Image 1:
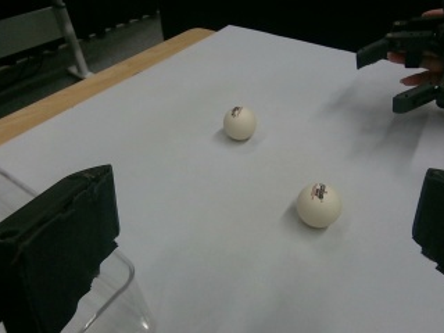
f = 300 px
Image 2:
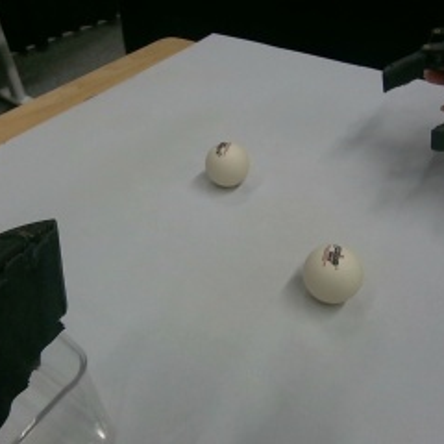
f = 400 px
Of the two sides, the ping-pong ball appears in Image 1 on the right.
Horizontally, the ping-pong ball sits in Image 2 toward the right.
